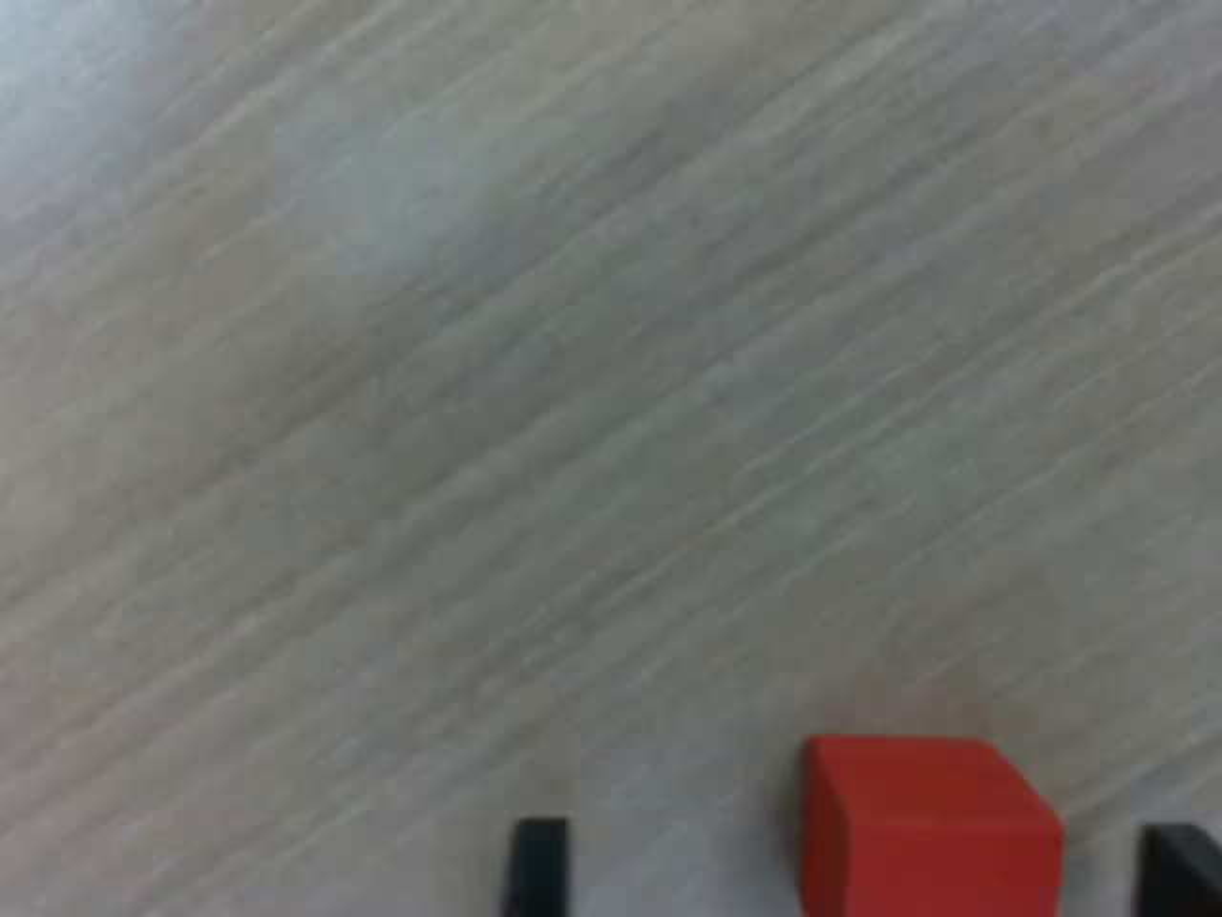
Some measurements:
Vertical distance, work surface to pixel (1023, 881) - 26 mm
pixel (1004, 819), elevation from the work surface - 24 mm
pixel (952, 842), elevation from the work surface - 26 mm
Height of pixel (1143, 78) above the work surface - 0 mm
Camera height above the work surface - 154 mm
